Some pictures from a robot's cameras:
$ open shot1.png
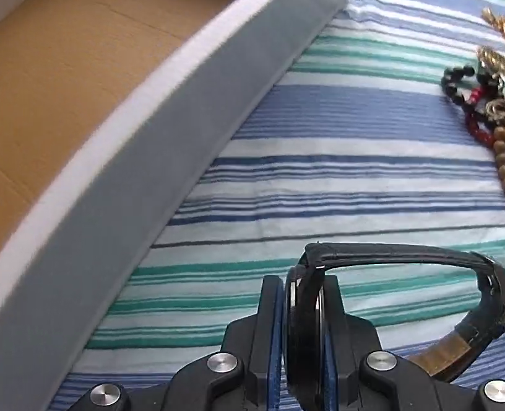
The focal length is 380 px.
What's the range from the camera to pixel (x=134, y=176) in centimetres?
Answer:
16.9 cm
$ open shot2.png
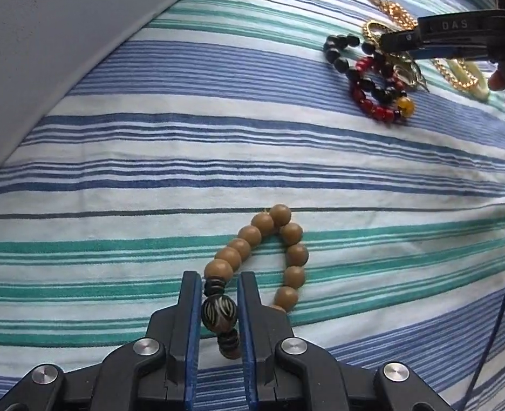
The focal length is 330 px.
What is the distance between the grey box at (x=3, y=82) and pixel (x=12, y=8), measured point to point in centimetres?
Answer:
3.6 cm
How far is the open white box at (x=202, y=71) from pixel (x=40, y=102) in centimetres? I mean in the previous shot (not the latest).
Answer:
18.4 cm
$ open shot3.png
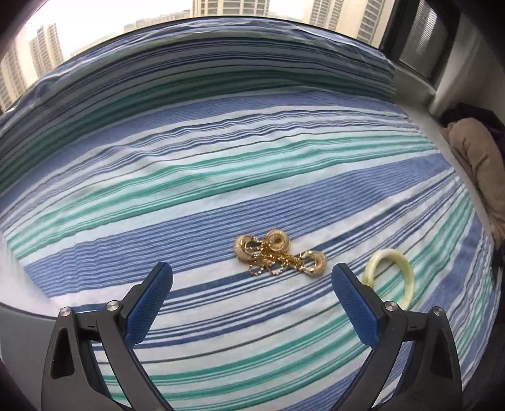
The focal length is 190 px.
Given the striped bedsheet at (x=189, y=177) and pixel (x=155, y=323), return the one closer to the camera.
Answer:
Pixel (x=155, y=323)
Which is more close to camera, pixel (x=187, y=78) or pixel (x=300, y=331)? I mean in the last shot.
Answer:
Pixel (x=300, y=331)
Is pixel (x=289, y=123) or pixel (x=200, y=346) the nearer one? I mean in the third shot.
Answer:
Pixel (x=200, y=346)
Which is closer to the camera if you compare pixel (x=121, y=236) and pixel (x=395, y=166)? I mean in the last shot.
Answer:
Pixel (x=121, y=236)
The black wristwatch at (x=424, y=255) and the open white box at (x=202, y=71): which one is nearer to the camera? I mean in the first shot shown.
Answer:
The black wristwatch
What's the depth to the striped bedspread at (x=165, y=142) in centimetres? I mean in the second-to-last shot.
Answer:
17.7 cm
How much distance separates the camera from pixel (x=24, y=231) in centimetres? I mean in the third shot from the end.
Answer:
12.7 cm
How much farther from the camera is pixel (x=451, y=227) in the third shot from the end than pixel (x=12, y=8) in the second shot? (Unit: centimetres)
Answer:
16.1 cm
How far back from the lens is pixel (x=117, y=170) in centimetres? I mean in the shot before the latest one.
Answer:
16.1 cm
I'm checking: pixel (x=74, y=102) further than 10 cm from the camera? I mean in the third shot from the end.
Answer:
Yes
